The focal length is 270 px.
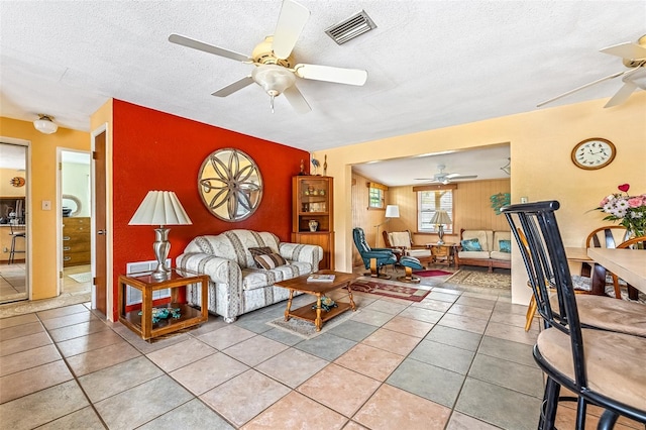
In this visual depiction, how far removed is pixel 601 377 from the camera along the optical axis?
771mm

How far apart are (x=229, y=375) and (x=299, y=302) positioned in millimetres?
1684

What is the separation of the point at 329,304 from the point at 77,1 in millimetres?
3031

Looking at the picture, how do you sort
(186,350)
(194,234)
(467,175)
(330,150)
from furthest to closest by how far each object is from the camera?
(467,175) → (330,150) → (194,234) → (186,350)

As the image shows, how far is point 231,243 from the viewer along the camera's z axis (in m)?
3.62

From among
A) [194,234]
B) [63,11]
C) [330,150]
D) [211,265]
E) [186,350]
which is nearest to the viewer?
[63,11]

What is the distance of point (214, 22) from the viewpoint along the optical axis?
177 centimetres

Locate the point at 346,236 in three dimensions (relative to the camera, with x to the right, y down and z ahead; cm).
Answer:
(43, 40, 500)

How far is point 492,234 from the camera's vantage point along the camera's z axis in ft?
20.8

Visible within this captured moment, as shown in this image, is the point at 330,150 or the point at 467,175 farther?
the point at 467,175

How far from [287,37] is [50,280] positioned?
4497 millimetres

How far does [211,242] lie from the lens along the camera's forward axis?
3.40m

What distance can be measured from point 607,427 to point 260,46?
7.70 ft

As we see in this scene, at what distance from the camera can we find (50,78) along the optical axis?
2469mm

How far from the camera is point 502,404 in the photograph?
158cm

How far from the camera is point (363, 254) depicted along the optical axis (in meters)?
5.06

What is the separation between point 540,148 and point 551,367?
3259 millimetres

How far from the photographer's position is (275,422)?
145 centimetres

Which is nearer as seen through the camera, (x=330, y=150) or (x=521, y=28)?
(x=521, y=28)

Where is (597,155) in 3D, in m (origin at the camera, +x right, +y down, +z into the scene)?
(2.99, -0.64, 2.99)

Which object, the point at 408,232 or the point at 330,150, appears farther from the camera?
the point at 408,232

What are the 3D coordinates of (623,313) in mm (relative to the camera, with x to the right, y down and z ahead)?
(1315, 431, 1200)

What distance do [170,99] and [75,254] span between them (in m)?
5.28
